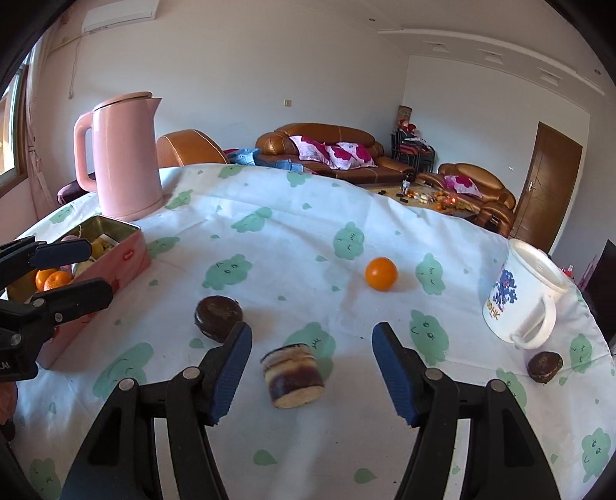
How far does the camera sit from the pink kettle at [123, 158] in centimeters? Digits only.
27.1
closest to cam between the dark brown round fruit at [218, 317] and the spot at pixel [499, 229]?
dark brown round fruit at [218, 317]
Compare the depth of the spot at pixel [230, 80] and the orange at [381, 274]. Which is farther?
spot at pixel [230, 80]
